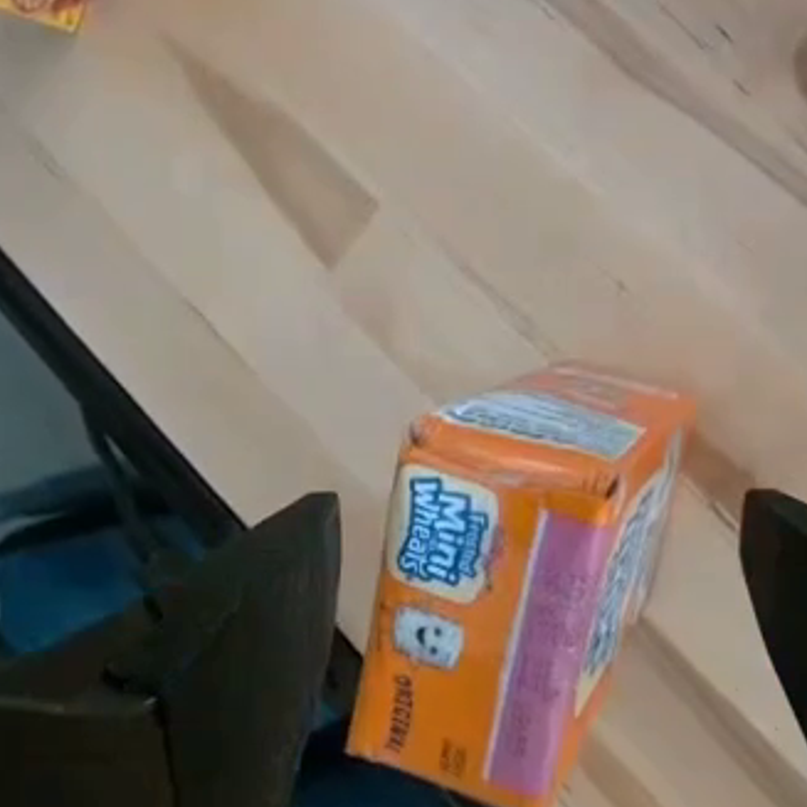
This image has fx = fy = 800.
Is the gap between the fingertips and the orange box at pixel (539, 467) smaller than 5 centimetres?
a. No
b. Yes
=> b.
